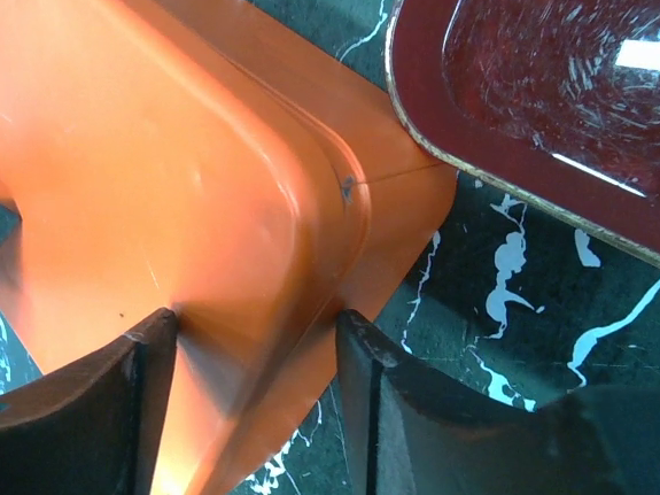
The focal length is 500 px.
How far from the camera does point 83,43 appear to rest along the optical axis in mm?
137

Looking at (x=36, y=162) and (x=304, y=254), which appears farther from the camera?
(x=36, y=162)

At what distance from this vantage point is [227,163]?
11.2 centimetres

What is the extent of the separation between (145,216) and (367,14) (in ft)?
0.306

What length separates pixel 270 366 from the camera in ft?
0.416

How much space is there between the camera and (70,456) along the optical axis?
6.4 cm

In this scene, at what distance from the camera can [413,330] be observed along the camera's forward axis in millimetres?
177

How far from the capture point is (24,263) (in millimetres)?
205

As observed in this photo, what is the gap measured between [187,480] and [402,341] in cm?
8.7

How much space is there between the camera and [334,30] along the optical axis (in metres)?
0.167

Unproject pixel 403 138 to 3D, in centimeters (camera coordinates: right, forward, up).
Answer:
(1.9, 13.5, 2.9)

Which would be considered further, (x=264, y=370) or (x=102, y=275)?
(x=102, y=275)

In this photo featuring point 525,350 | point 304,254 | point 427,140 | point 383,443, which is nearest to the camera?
point 383,443

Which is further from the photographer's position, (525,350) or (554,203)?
(525,350)

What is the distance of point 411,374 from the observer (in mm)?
92

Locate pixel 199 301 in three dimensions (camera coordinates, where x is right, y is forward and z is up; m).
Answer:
(-0.035, 0.131, -0.015)

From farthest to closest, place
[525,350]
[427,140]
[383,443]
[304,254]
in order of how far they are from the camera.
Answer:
[525,350] → [427,140] → [304,254] → [383,443]

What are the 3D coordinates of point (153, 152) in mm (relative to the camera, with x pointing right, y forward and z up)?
(-47, 128, 25)

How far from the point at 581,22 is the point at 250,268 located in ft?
0.325

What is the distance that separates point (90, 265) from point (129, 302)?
2.5cm

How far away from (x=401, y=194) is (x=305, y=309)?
0.037m

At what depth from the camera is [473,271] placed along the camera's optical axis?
15.9 cm

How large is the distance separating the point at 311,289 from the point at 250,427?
0.189ft
